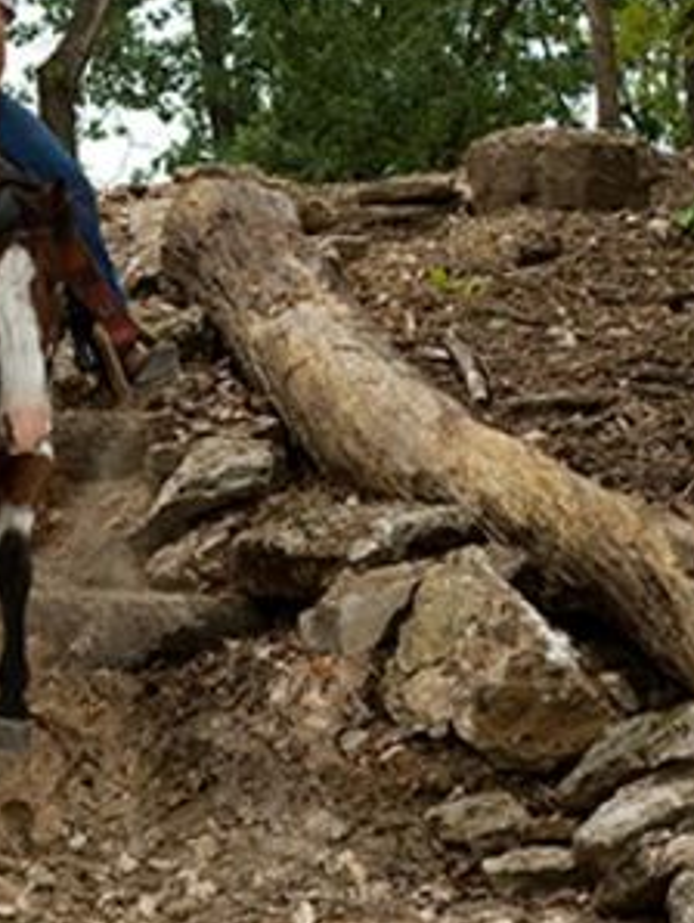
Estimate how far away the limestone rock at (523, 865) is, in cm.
828.1
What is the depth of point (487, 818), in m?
8.711
